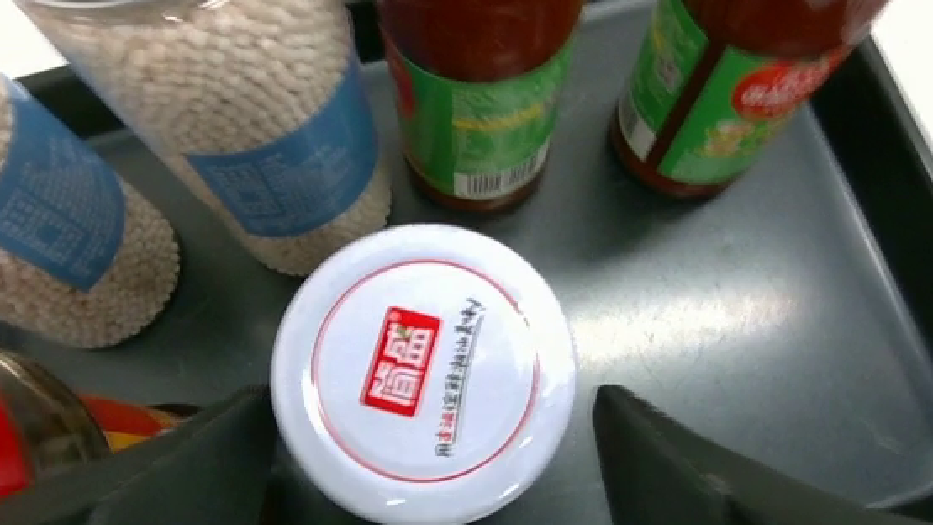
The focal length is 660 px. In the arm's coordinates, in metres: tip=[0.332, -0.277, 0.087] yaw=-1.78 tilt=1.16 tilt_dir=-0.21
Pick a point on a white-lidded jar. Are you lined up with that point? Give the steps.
White-lidded jar: at (422, 376)
Spot straight below the gripper: (432, 402)
Gap right in the picture ≈ -0.001 m
Gap up in the picture ≈ 0.001 m
Picture right, in the arm's axes = (cos(yaw), sin(yaw)) = (cos(-1.78), sin(-1.78)) = (-0.208, -0.978)
Picture up, in the arm's axes = (-sin(yaw), cos(yaw)) = (0.978, -0.208)
Move = gap right × picture right + gap up × picture up = -0.001 × (-0.208, -0.978) + 0.001 × (0.978, -0.208) = (0.001, 0.001) m
Target = tip + move = (0.332, -0.277) + (0.001, 0.001) = (0.333, -0.276) m
Distance to move = √(0.001² + 0.001²) = 0.001 m
Lined up (within 0.02 m)? 0.001 < 0.02, so yes
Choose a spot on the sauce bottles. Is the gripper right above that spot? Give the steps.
Sauce bottles: at (483, 69)
Spot straight below the gripper: (432, 402)
Gap right in the picture ≈ 0.012 m
Gap up in the picture ≈ 0.076 m
Picture right, in the arm's axes = (cos(yaw), sin(yaw)) = (cos(-1.78), sin(-1.78)) = (-0.208, -0.978)
Picture up, in the arm's axes = (-sin(yaw), cos(yaw)) = (0.978, -0.208)
Move = gap right × picture right + gap up × picture up = 0.012 × (-0.208, -0.978) + 0.076 × (0.978, -0.208) = (0.072, -0.028) m
Target = tip + move = (0.332, -0.277) + (0.072, -0.028) = (0.404, -0.305) m
Distance to move = √(0.072² + (-0.028)²) = 0.077 m
Lined up (within 0.02 m)? 0.077 ≥ 0.02, so no
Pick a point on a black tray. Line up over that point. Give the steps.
Black tray: at (869, 337)
Spot straight below the gripper: (432, 402)
Gap right in the picture ≈ 0.151 m
Gap up in the picture ≈ 0.034 m
Picture right, in the arm's axes = (cos(yaw), sin(yaw)) = (cos(-1.78), sin(-1.78)) = (-0.208, -0.978)
Picture up, in the arm's axes = (-sin(yaw), cos(yaw)) = (0.978, -0.208)
Move = gap right × picture right + gap up × picture up = 0.151 × (-0.208, -0.978) + 0.034 × (0.978, -0.208) = (0.002, -0.155) m
Target = tip + move = (0.332, -0.277) + (0.002, -0.155) = (0.334, -0.432) m
Distance to move = √(0.002² + (-0.155)²) = 0.155 m
Lined up before the move (within 0.02 m)? 0.155 ≥ 0.02, so no
